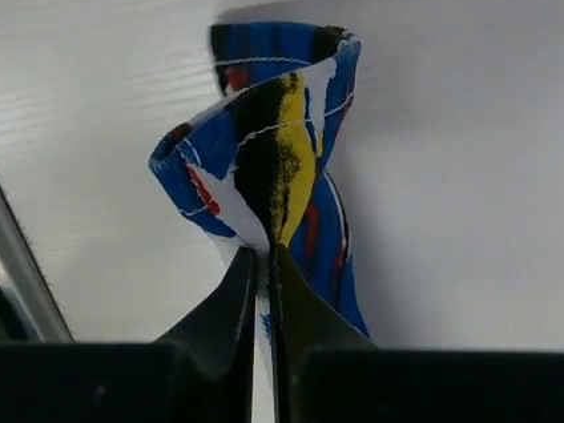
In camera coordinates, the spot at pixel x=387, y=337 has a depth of 10.7 in.
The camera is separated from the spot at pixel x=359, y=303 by 10.3 in.
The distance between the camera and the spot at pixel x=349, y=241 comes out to 9.4 in.
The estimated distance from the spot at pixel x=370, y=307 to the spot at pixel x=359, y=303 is 0.2 in.
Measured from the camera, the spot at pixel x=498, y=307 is 9.9 in away.
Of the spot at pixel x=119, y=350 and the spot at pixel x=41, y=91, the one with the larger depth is the spot at pixel x=41, y=91.
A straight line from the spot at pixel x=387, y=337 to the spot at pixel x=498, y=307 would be 2.2 in long.
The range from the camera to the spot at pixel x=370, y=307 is 10.3 in.
